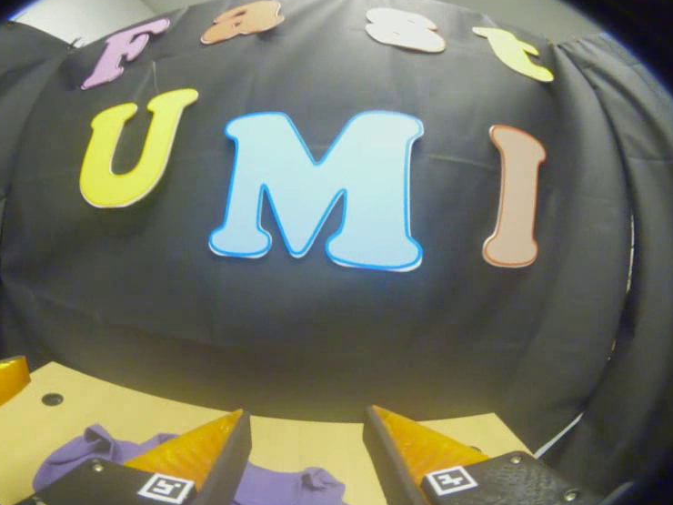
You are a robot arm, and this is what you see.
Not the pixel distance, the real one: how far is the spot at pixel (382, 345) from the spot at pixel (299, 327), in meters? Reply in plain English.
About 0.148 metres.

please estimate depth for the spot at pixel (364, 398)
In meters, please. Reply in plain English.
About 0.481 metres from the camera.

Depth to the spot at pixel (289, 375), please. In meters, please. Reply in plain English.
Roughly 0.476 metres.

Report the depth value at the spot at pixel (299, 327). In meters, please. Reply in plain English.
The spot at pixel (299, 327) sits about 0.474 metres away.

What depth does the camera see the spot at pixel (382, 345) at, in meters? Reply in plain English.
Maybe 0.476 metres.

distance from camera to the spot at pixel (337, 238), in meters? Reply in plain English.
Around 0.461 metres.

